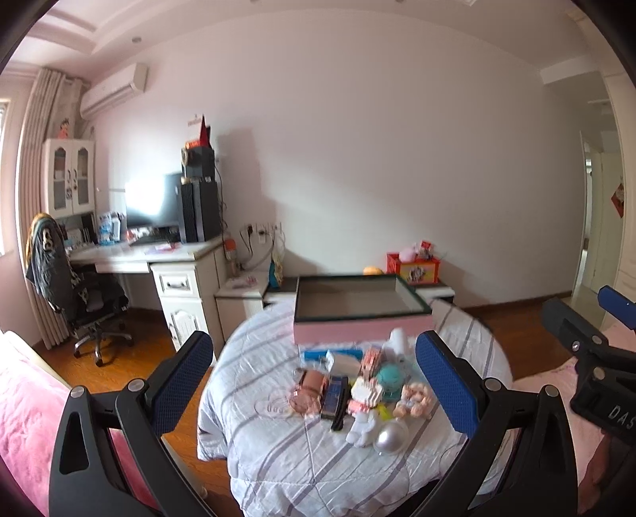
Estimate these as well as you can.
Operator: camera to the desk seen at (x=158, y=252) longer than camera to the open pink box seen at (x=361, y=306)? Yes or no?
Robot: Yes.
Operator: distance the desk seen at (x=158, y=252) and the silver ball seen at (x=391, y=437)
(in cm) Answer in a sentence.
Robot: I get 138.0 centimeters.
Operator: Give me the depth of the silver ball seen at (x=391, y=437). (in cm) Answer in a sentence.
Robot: The depth is 20.9 centimeters.
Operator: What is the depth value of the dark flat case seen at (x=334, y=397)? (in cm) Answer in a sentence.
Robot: The camera is 30.5 centimeters from the dark flat case seen at (x=334, y=397).
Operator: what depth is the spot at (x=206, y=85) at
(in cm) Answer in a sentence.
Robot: It's about 135.8 centimeters away.
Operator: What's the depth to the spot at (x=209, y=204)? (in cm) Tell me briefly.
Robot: 136.9 centimeters, roughly.
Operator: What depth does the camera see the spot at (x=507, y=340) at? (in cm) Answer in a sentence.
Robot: I'd estimate 135.2 centimeters.
